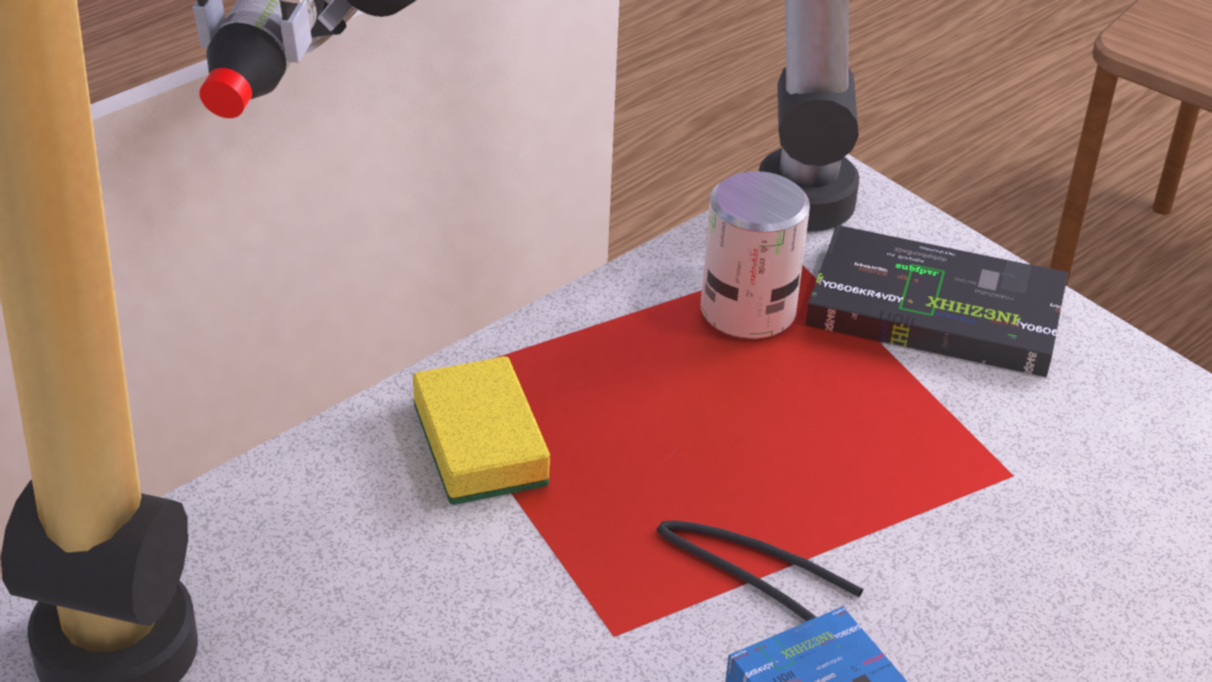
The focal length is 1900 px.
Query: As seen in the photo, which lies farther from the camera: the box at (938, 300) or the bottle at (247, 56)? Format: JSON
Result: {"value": "box"}
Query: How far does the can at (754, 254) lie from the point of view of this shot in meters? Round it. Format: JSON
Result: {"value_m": 1.4}
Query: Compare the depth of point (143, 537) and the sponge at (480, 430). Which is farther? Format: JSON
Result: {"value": "sponge at (480, 430)"}
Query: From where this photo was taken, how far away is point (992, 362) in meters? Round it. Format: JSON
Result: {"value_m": 1.4}
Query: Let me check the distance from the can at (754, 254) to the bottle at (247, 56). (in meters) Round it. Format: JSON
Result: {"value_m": 0.4}
